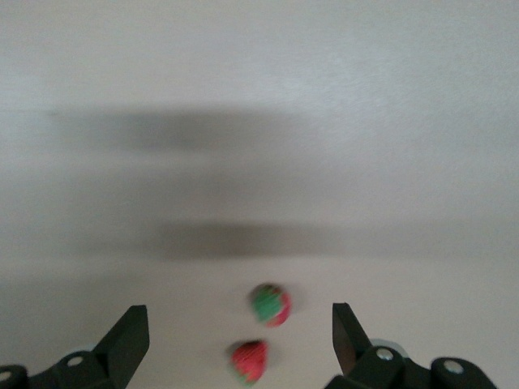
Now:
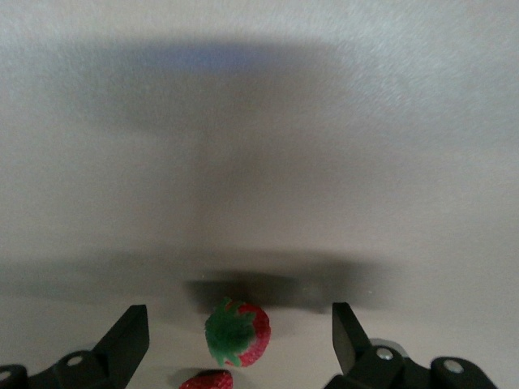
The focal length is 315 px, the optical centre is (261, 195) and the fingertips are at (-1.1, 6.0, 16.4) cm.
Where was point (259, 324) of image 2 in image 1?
[281, 300]
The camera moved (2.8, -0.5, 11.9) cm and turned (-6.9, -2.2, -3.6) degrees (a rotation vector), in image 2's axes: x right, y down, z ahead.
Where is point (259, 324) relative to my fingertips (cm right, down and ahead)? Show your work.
In image 1: (281, 300)
Lens distortion: small
With the camera's turn undone = (281, 300) rotated by (6.9, 2.2, 3.6) degrees = (287, 261)
Disparity in y = 261 - 324 = -63 px
Pixels from centre = 261 - 195 = 66 px
Depth = (focal length * move down - pixels from centre * move ahead) / disparity = (315 * (-0.5) - 66 * 11.9) / (-63) = (-157.5 - 785.4) / (-63) = -942.9 / (-63) = 15.0 cm
Right of the camera = (x - centre x) * depth / focal length = (259 - 261) * 15.0 / 315 = -0.1 cm
Down from the camera = (y - centre y) * depth / focal length = (324 - 195) * 15.0 / 315 = 6.1 cm
From the fingertips = (right, down, depth) - fingertips = (-0.1, 6.1, 15.0) - (-1.1, 6.0, 16.4) = (1.0, 0.1, -1.4) cm
Would the fingertips close on that exact spot? yes
